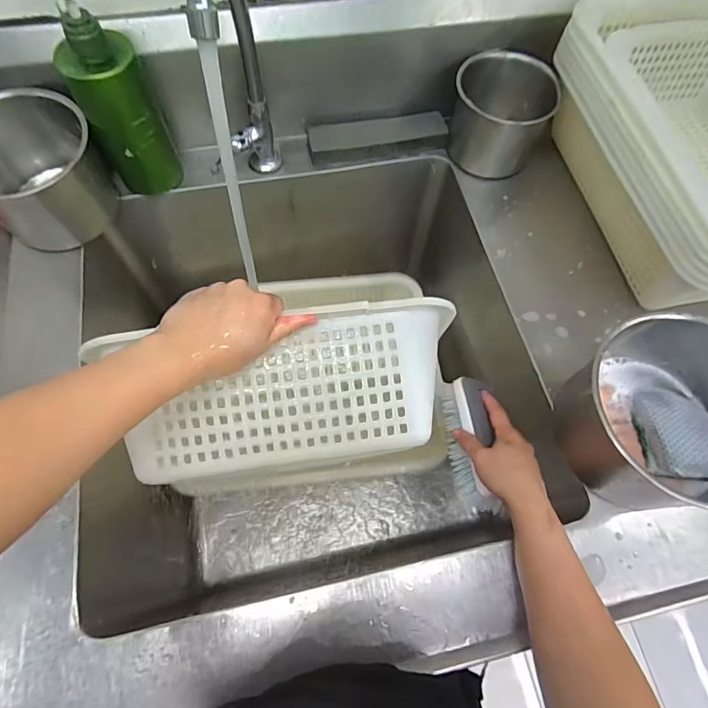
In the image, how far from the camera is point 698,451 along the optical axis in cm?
40.6

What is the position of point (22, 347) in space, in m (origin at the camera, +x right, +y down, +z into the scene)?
(-0.396, -0.007, 0.522)

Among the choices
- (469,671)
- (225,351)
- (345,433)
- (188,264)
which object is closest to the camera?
(225,351)

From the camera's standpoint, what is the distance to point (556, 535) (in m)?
0.397

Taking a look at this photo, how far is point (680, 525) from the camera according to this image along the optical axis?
0.444m

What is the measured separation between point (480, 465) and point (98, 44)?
1.940 feet

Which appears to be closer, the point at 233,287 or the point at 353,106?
the point at 233,287

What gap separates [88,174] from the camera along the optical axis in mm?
512

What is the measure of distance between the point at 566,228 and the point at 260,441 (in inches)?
19.73

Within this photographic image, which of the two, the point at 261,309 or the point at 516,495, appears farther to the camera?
the point at 516,495

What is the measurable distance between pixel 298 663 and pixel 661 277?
551mm

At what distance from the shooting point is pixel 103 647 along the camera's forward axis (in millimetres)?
391

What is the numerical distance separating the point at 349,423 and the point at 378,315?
9.8 cm

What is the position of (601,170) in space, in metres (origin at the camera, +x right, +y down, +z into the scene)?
(0.329, -0.244, 0.580)

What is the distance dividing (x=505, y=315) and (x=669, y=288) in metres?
0.179

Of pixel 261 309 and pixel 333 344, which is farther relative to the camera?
pixel 333 344

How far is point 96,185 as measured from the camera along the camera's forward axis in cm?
53.2

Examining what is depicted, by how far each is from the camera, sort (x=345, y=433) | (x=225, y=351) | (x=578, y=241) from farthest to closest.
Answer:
1. (x=578, y=241)
2. (x=345, y=433)
3. (x=225, y=351)

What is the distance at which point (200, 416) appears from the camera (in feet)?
1.214

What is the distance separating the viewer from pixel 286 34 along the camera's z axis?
525 millimetres

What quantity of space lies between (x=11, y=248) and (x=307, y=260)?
0.434m

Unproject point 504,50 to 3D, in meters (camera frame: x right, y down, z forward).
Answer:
(0.200, -0.404, 0.580)

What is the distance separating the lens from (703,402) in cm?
46.8
